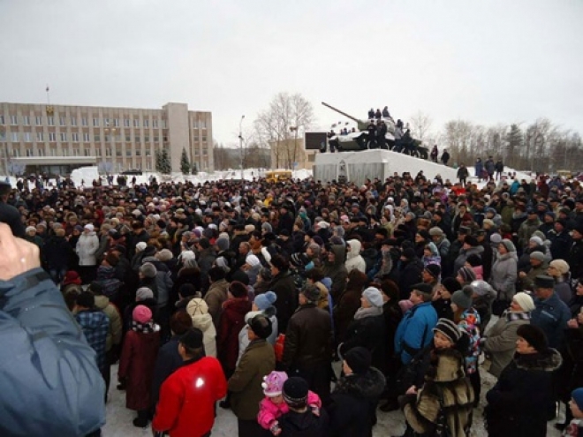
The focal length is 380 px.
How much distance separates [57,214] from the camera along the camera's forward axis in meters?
12.9

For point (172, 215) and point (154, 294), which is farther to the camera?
point (172, 215)

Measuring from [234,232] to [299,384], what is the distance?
6.50 metres

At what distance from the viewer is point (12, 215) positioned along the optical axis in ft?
5.52

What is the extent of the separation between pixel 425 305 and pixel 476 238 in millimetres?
3400

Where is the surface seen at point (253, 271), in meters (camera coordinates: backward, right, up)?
(-6.43, -0.64, -0.90)

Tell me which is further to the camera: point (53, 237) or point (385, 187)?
point (385, 187)

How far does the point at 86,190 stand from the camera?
2425 cm

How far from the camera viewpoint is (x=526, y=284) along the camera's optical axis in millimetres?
6090

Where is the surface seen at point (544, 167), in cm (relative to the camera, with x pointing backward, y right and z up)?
(-5731, 3818, 773)

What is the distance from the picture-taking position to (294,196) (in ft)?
54.2

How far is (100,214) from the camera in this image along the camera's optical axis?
1273 centimetres

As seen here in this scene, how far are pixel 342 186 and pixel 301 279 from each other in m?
13.2

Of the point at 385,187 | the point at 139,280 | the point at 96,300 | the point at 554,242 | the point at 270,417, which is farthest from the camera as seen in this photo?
the point at 385,187

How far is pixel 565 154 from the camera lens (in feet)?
195

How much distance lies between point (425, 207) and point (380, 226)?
3433 mm

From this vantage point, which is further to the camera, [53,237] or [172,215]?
[172,215]

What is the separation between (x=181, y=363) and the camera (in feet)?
12.4

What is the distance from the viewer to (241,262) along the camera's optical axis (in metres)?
6.82

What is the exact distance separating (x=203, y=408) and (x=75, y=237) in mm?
8030

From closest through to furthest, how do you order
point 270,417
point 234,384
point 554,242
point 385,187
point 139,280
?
point 270,417
point 234,384
point 139,280
point 554,242
point 385,187

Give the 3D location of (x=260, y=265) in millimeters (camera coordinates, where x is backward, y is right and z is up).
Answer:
(-6508, -537, -802)

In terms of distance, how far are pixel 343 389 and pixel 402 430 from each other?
2.15m
